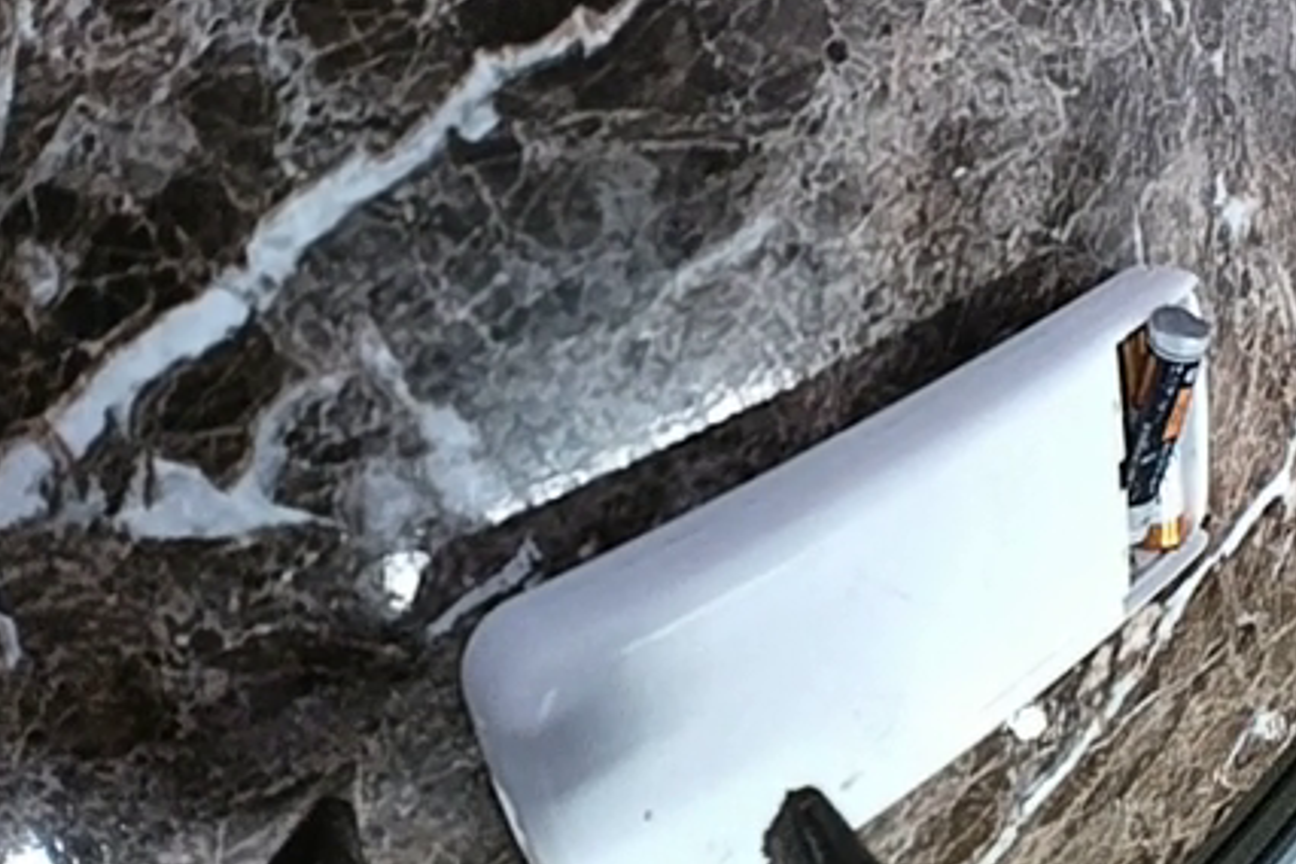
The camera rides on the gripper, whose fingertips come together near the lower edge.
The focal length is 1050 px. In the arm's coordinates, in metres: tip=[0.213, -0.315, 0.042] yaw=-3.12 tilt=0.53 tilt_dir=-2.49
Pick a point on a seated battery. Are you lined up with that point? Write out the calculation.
Seated battery: at (1163, 433)
Where the gripper would land: (514, 776)
Gap right in the image: about 0.108 m
Gap up in the image: about 0.024 m
Image right, in the arm's axes = (cos(yaw), sin(yaw)) = (cos(-3.12), sin(-3.12)) = (-1.000, -0.022)
Image up, in the arm's axes = (-sin(yaw), cos(yaw)) = (0.022, -1.000)
Move = gap right * image right + gap up * image up = 0.108 * (-1.000, -0.022) + 0.024 * (0.022, -1.000) = (-0.107, -0.026) m
Target = tip + move = (0.213, -0.315) + (-0.107, -0.026) = (0.106, -0.341) m
Distance to move = sqrt((-0.107)^2 + (-0.026)^2) = 0.110 m
Lined up (within 0.02 m)? 0.110 >= 0.02, so no
